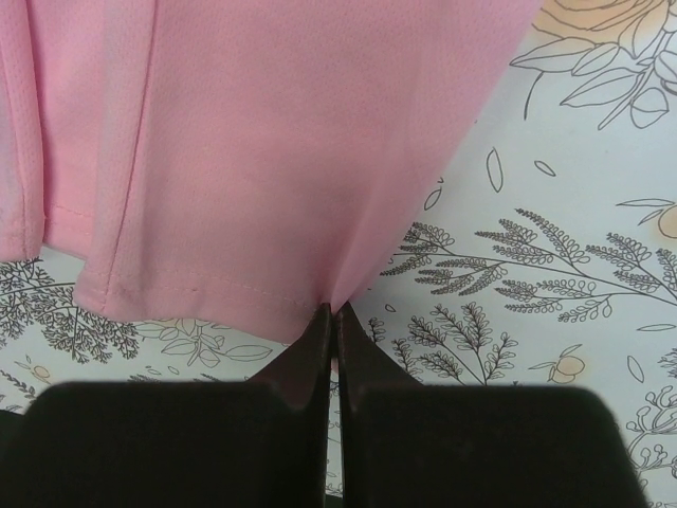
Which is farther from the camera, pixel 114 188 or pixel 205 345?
pixel 205 345

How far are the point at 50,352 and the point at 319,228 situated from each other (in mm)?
150

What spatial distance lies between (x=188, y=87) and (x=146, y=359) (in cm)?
12.1

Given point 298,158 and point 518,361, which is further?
point 518,361

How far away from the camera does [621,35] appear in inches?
3.92

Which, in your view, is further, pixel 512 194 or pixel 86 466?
pixel 512 194

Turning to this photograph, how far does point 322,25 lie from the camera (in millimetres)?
105

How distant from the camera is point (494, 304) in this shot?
0.14m

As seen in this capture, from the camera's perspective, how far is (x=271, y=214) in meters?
0.13

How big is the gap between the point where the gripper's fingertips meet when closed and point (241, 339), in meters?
0.04

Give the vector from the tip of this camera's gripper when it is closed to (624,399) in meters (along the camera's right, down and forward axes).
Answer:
(0.107, 0.033, 0.003)

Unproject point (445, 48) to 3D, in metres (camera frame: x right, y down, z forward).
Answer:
(0.026, -0.052, 0.101)

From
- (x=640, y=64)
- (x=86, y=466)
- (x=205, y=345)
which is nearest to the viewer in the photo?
(x=86, y=466)

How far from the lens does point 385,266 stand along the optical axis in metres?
0.14

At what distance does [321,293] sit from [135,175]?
0.07 metres

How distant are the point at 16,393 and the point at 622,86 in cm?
28.3

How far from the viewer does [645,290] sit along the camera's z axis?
13.0 cm

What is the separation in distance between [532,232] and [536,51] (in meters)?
0.05

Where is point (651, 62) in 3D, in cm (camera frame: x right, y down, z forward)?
(7.7, -4.8, 10.1)

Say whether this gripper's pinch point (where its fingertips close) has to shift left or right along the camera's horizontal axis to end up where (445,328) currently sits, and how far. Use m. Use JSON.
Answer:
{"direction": "right", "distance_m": 0.040}

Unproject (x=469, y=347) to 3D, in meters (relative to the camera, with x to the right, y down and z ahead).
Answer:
(0.048, 0.033, 0.152)

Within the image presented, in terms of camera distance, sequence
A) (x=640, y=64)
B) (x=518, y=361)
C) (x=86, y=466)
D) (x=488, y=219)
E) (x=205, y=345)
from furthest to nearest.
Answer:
(x=205, y=345) → (x=518, y=361) → (x=488, y=219) → (x=640, y=64) → (x=86, y=466)

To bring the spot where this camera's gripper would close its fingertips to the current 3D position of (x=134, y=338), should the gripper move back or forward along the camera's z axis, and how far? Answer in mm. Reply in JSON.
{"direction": "forward", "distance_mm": 28}

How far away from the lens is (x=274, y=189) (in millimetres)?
130

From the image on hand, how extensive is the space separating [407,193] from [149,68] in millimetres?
80

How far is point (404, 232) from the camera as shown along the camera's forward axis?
0.427 ft

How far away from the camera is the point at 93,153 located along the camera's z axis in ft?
0.44
